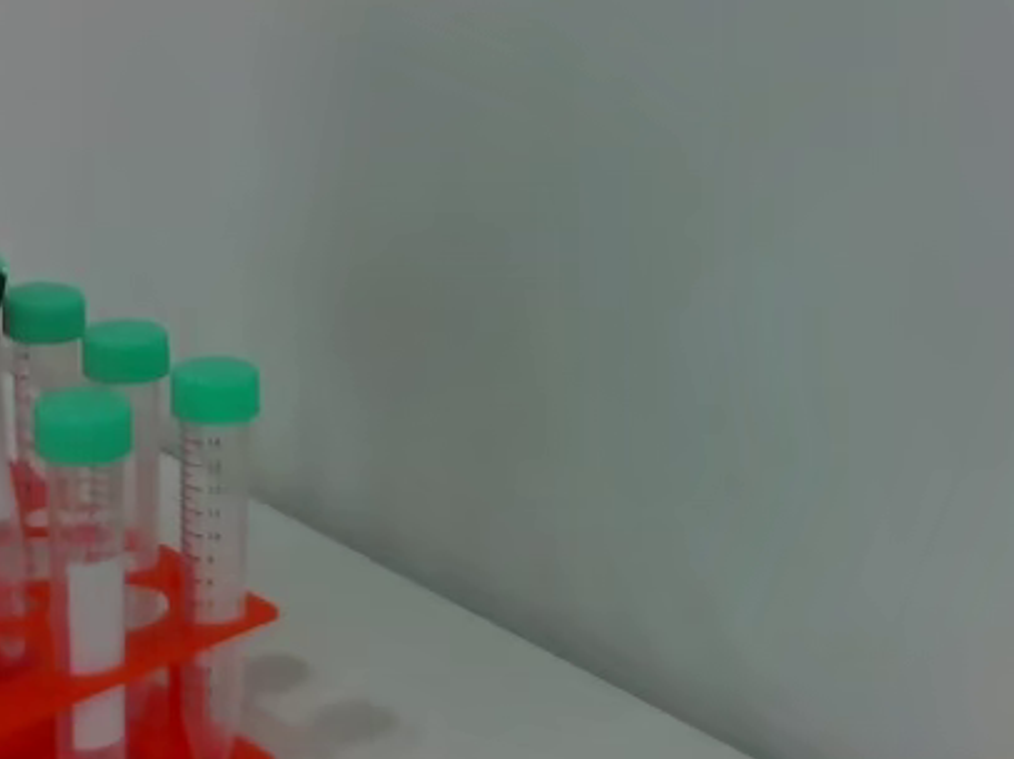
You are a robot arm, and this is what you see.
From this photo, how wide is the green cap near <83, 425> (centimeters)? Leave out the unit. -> 2.0
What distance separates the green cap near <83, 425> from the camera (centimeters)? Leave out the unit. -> 33.8
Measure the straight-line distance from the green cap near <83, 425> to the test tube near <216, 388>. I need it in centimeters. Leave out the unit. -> 3.7
